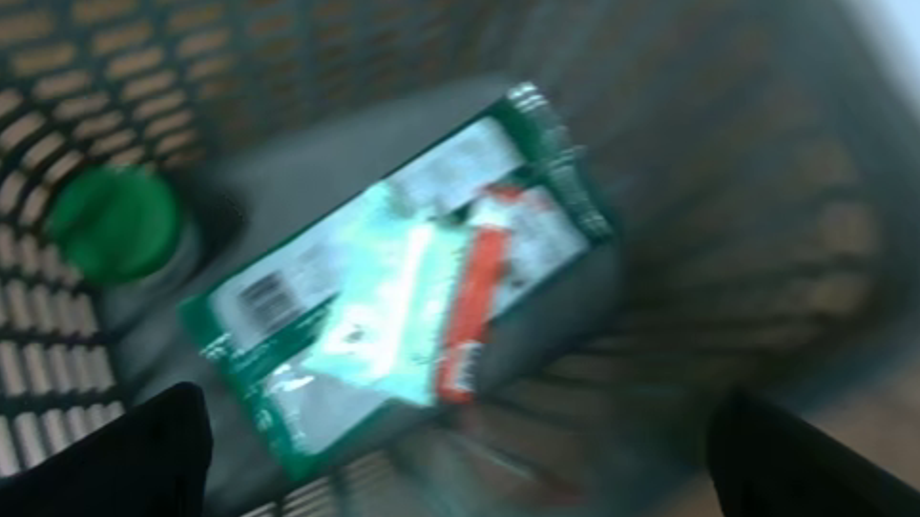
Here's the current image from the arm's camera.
Input: A tight bounding box around the round green plastic lid must grow to also include the printed barcode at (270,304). Which side edge has to be pushed outward, the left or right one? Format: JSON
Output: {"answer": "right"}
Input: Would the round green plastic lid slide through a gap that the printed barcode only barely fits through? Format: JSON
Output: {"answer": "no"}
Input: If a tool must reach the round green plastic lid from the side not facing the printed barcode, is that right or left, from the camera's view? Format: JSON
Output: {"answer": "left"}
Input: Which one would be too big for the other's tight-fitting case, the printed barcode or the round green plastic lid? Format: JSON
Output: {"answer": "the round green plastic lid"}
